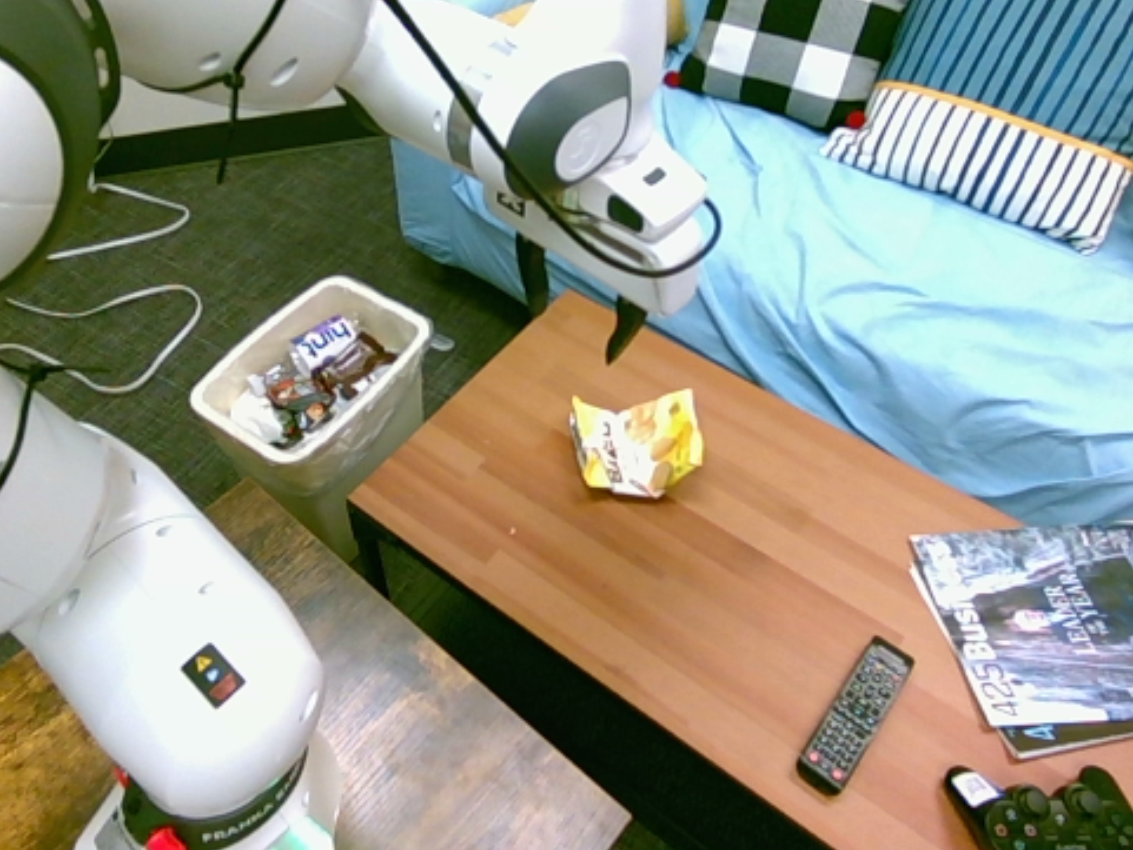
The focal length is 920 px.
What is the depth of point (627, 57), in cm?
58.8
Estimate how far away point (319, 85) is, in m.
0.386
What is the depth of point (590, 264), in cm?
73.8
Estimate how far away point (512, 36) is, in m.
0.561
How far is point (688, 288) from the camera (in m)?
0.703
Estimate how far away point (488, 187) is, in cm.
78.2
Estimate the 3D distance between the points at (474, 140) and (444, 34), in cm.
7.2
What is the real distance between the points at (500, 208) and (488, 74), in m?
0.240
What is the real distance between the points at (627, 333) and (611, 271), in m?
0.078
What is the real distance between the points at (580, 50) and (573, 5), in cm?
2.8
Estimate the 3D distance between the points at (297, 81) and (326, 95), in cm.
2.5
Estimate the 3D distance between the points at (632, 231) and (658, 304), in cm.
6.7
